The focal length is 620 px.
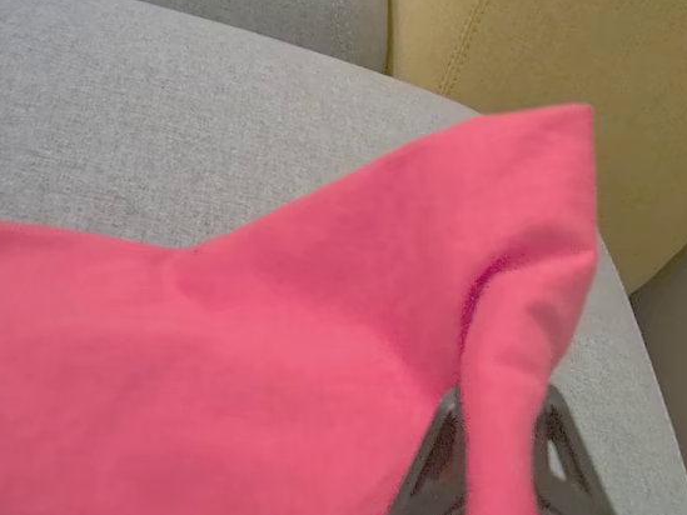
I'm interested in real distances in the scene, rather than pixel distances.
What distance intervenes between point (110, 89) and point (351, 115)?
4.01 inches

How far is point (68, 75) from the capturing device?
270 millimetres

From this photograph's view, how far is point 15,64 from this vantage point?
0.265 metres

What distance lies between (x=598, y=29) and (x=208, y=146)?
264 millimetres

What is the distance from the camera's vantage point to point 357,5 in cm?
47.9

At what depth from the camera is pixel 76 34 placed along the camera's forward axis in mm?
293

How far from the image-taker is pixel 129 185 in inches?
9.22

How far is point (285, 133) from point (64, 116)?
3.19 inches

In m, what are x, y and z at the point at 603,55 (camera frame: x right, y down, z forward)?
(0.168, -0.133, 0.398)

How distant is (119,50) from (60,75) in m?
0.033

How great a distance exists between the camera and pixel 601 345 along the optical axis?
0.853 ft

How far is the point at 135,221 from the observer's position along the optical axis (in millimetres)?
223

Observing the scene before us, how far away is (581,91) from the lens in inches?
16.44

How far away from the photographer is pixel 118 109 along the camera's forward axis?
0.263 m

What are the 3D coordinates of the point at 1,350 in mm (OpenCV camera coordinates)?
(-79, 23, 165)

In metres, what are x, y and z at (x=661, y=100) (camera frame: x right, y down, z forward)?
(0.221, -0.114, 0.416)

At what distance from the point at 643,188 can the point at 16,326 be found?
0.443 m
